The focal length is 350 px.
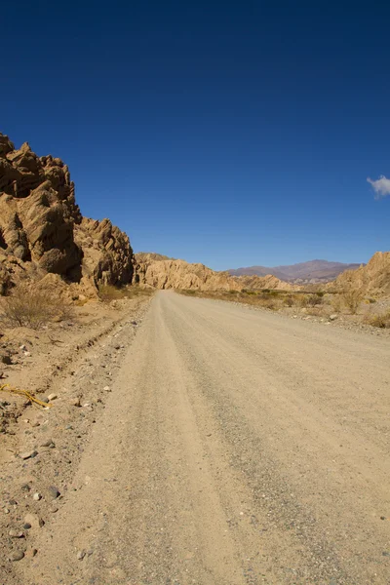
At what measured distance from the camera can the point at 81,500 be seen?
318 centimetres

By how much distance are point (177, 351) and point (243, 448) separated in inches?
226

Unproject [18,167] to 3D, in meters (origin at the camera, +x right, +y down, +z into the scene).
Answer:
(-14.16, -10.02, 28.05)

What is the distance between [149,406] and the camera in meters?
5.56

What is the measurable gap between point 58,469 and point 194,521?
1.67 meters

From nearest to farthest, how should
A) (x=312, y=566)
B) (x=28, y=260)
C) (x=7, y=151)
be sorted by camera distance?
(x=312, y=566), (x=28, y=260), (x=7, y=151)

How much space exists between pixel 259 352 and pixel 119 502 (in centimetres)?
643

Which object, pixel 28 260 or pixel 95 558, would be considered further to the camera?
pixel 28 260

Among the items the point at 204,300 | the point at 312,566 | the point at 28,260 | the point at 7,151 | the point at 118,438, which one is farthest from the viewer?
the point at 204,300

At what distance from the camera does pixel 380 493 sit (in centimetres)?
314

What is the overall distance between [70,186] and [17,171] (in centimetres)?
1687

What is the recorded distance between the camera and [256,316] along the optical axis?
61.0ft

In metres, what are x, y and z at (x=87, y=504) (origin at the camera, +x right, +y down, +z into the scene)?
(-0.96, 1.89, 3.13)

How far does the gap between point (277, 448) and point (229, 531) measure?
1449 millimetres

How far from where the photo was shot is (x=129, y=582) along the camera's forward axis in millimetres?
2287

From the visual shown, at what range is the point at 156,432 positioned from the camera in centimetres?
457

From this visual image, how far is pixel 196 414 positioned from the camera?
5.16m

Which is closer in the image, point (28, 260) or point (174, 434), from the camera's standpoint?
point (174, 434)

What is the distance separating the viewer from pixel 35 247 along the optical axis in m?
25.3

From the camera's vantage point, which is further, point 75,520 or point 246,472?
point 246,472

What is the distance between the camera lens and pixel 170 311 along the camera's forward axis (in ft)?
75.3

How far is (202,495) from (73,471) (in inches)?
56.1

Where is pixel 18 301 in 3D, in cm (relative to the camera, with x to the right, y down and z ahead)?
(-638, 33, 1264)
